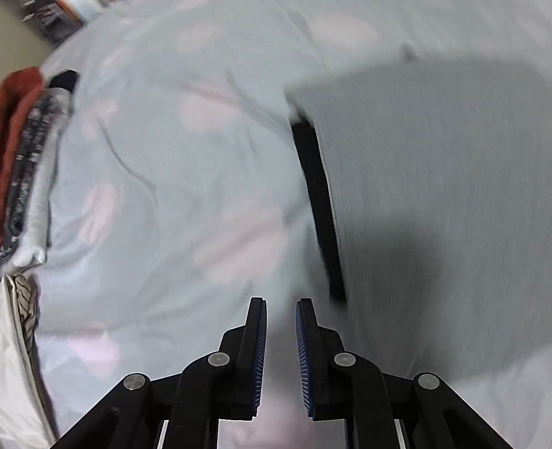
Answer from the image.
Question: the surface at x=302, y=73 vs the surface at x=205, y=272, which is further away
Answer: the surface at x=302, y=73

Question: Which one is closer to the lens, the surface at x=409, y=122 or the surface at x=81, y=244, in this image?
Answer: the surface at x=409, y=122

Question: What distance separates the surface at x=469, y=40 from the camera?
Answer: 23.9 centimeters

